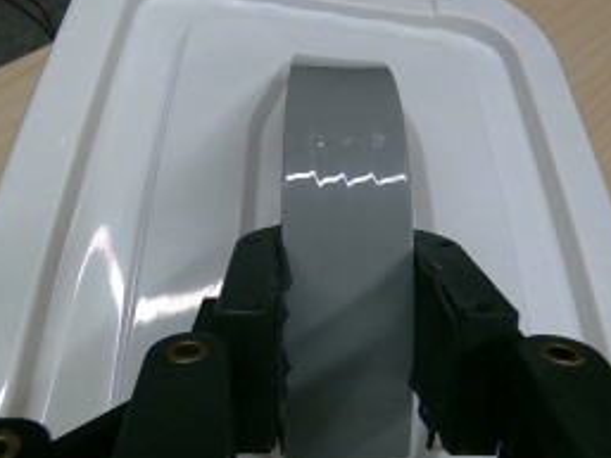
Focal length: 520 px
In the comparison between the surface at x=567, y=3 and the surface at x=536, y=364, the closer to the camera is the surface at x=536, y=364.
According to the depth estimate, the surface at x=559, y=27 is forty-three centimetres from the camera.
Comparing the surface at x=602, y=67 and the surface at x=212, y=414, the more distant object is the surface at x=602, y=67.
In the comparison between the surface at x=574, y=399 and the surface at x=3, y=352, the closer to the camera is the surface at x=574, y=399.
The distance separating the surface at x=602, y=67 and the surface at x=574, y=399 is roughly forty-four centimetres.
